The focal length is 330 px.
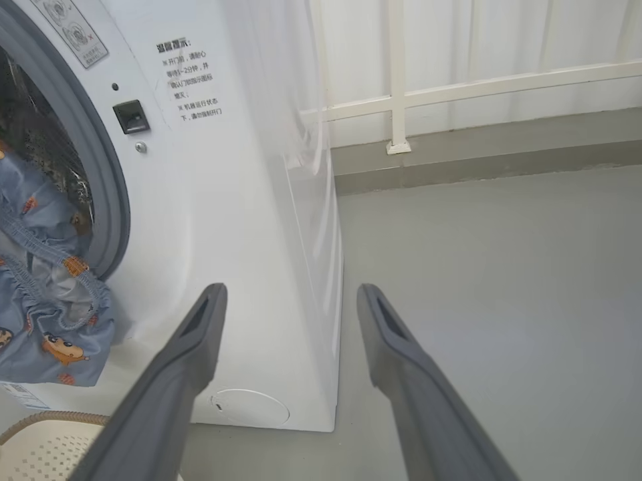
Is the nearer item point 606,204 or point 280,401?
point 280,401

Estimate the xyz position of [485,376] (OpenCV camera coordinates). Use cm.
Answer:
(22.8, 18.9, 48.2)

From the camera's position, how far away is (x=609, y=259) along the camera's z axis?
0.624m

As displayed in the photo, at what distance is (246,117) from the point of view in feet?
0.631

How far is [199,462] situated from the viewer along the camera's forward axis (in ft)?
1.391

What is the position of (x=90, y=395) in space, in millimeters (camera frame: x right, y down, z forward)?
(-335, 227, 437)

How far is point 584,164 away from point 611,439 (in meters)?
0.711

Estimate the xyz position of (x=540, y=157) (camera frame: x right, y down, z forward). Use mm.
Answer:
(545, -208, 873)

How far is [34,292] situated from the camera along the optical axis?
285 millimetres

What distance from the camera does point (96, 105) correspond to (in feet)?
0.692

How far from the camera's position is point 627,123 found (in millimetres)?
898

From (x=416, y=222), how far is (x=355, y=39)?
47.3cm

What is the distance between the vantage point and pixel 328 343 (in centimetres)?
39.8

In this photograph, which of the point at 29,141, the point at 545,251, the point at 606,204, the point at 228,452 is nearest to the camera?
the point at 228,452

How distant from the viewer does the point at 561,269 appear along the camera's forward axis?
62.4 cm

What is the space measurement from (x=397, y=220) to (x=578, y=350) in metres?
0.431

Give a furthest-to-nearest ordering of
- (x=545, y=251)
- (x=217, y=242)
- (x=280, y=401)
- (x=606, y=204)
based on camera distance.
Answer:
(x=606, y=204)
(x=545, y=251)
(x=280, y=401)
(x=217, y=242)

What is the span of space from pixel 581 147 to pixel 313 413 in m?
0.901

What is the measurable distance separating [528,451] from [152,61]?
0.529m

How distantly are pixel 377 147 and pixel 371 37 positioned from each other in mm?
305

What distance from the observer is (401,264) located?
0.702 metres

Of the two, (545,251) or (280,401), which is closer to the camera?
(280,401)
